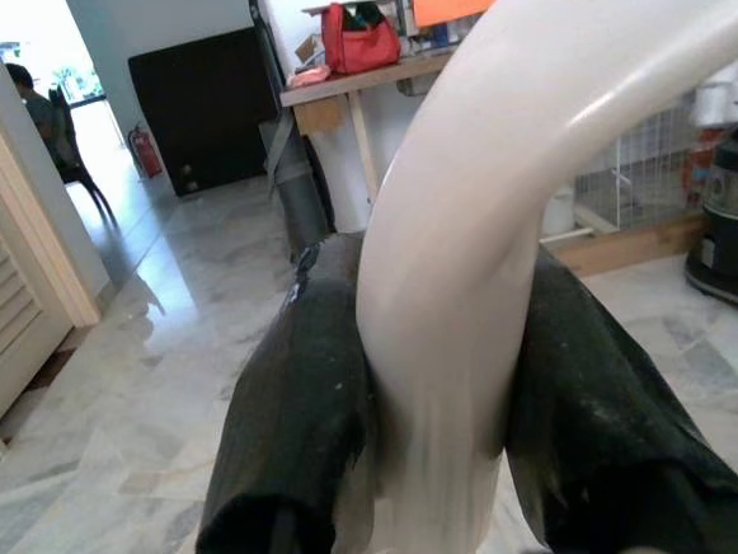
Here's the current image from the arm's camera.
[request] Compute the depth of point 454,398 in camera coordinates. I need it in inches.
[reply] 2.5 in
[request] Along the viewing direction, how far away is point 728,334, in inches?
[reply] 44.4 in
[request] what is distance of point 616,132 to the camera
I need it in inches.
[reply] 2.6 in
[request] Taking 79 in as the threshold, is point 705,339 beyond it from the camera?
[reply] no
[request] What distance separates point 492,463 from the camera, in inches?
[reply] 3.1 in
